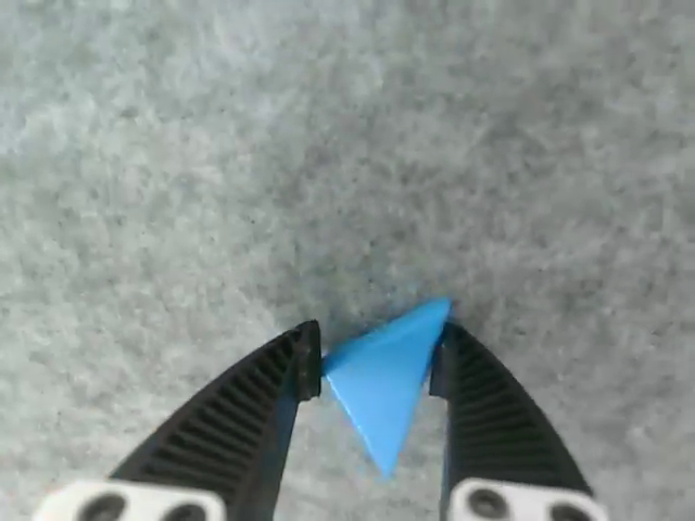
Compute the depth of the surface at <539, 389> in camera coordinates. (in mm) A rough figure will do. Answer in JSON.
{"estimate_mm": 116}

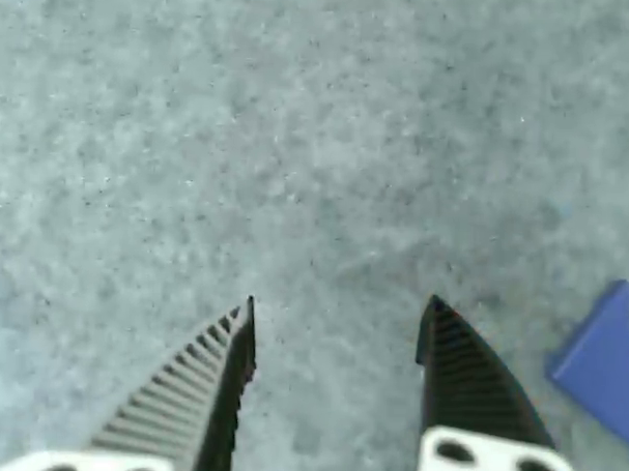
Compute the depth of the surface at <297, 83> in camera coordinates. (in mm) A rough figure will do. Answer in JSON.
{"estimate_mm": 157}

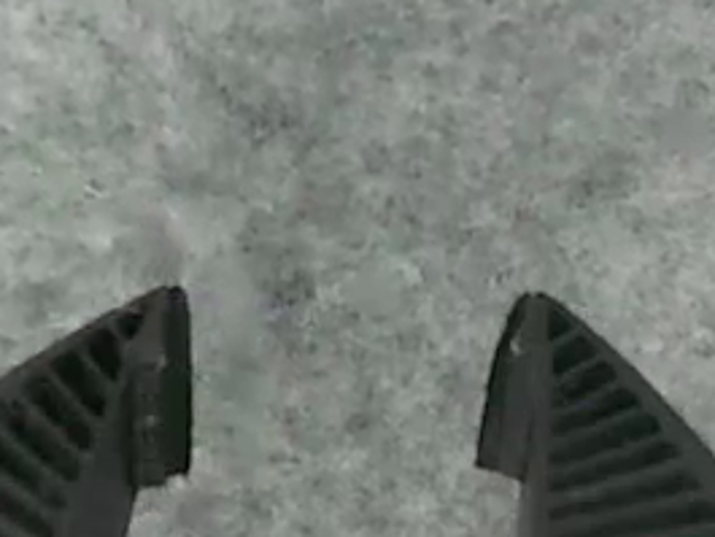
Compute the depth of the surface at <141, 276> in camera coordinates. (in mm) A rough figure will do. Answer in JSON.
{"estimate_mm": 144}

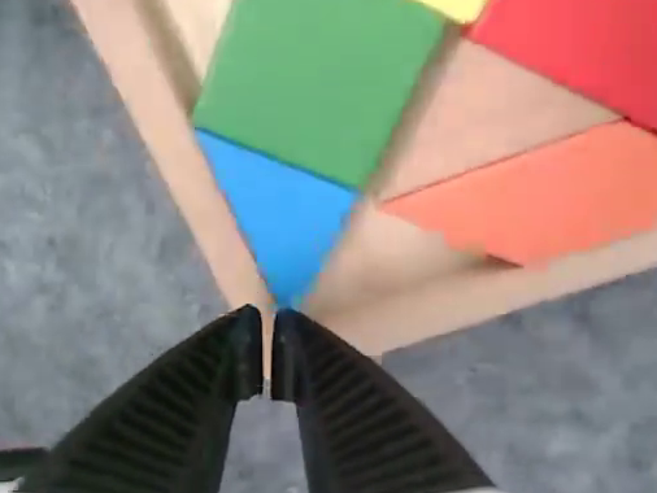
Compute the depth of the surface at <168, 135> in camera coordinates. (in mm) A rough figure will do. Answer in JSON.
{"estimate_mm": 117}

